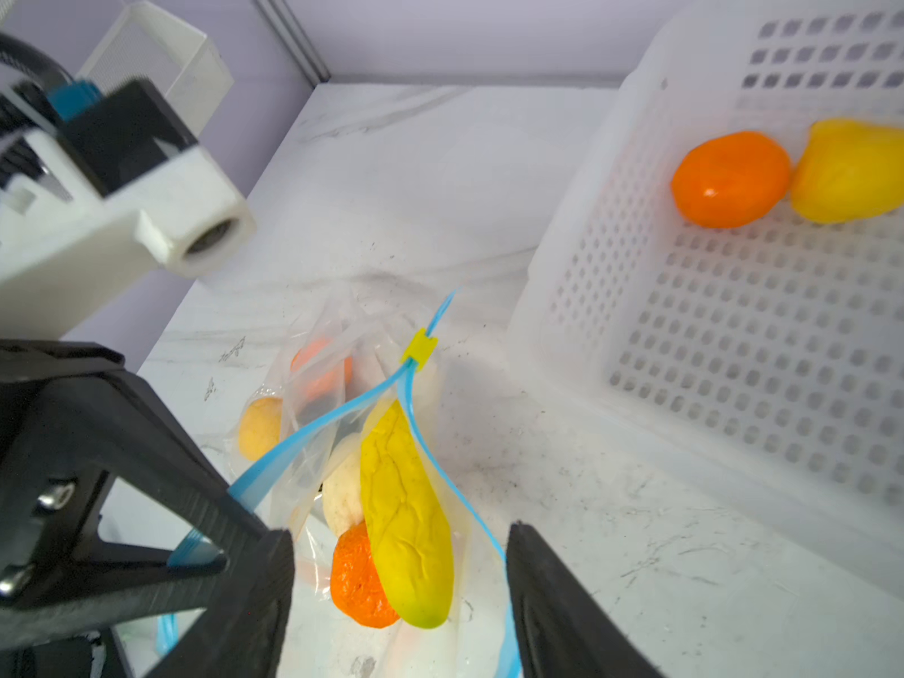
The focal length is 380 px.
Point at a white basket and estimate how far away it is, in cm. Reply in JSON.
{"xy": [155, 46], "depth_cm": 48.3}
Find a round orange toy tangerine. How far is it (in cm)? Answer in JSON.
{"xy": [731, 179], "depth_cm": 24.4}
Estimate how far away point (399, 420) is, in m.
0.250
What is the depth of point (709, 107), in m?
0.272
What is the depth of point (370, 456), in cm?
24.0
